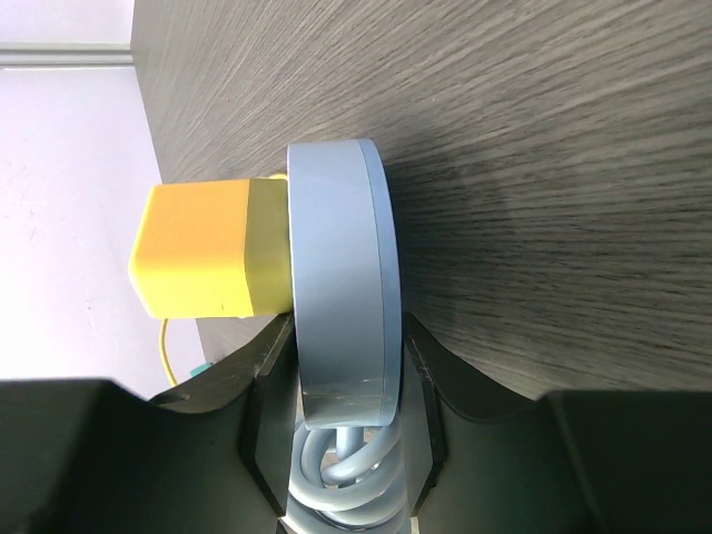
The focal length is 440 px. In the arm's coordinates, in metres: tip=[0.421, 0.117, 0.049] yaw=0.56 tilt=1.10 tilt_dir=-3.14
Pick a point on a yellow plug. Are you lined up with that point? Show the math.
Yellow plug: pixel (206, 251)
Going straight down, the gripper lands at: (433, 295)
Gap right in the image ≈ -0.006 m
Gap up in the image ≈ 0.031 m
Image right, in the arm's axes = (cos(yaw), sin(yaw)) = (cos(0.56), sin(0.56)) = (0.847, 0.531)
Image up, in the arm's axes = (-sin(yaw), cos(yaw)) = (-0.531, 0.847)
Move = gap right × image right + gap up × image up = -0.006 × (0.847, 0.531) + 0.031 × (-0.531, 0.847) = (-0.022, 0.023) m
New position = tip + move = (0.421, 0.117) + (-0.022, 0.023) = (0.399, 0.140) m
Distance to move = √((-0.022)² + 0.023²) = 0.032 m
Lined up (within 0.02 m)? 0.032 ≥ 0.02, so no
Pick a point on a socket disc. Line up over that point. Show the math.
Socket disc: pixel (334, 267)
Going straight down, the gripper lands at: (433, 295)
Gap right in the image ≈ 0.023 m, ignoring height (the point only appears left of the landing spot because of the viewpoint)
Gap up in the image ≈ 0.031 m
Image right, in the arm's axes = (cos(yaw), sin(yaw)) = (cos(0.56), sin(0.56)) = (0.847, 0.531)
Image up, in the arm's axes = (-sin(yaw), cos(yaw)) = (-0.531, 0.847)
Move = gap right × image right + gap up × image up = 0.023 × (0.847, 0.531) + 0.031 × (-0.531, 0.847) = (0.003, 0.038) m
New position = tip + move = (0.421, 0.117) + (0.003, 0.038) = (0.424, 0.155) m
Distance to move = √(0.003² + 0.038²) = 0.038 m
Already lined up (within 0.02 m)? 0.038 ≥ 0.02, so no
